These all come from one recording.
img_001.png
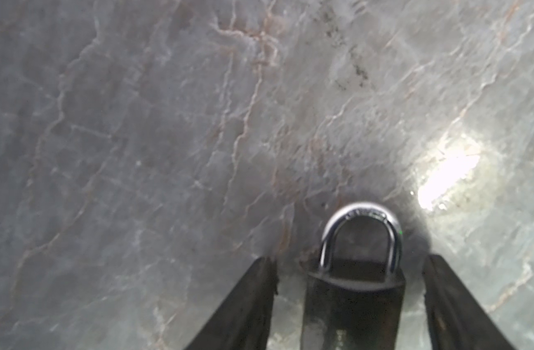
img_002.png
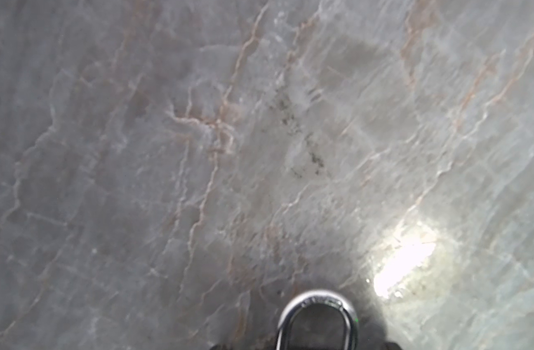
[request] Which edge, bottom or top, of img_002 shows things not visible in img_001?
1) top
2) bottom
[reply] 1)
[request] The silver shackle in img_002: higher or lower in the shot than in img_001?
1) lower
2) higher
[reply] 1)
